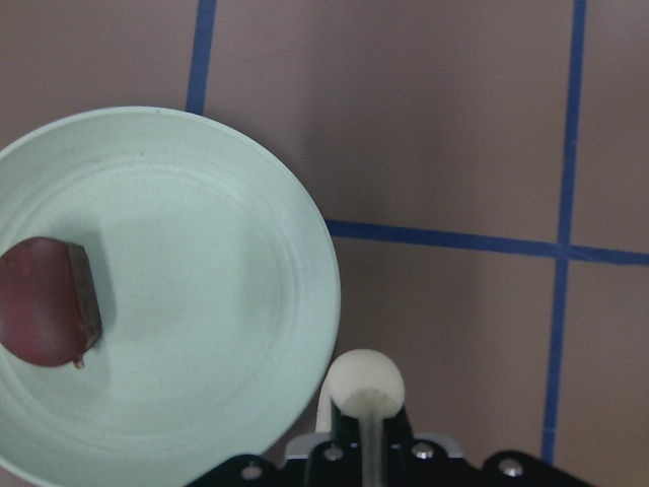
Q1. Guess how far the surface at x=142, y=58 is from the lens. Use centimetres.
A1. 26.6 centimeters

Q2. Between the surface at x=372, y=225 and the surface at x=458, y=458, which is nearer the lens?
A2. the surface at x=458, y=458

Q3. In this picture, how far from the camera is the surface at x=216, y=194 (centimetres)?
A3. 26.5 centimeters

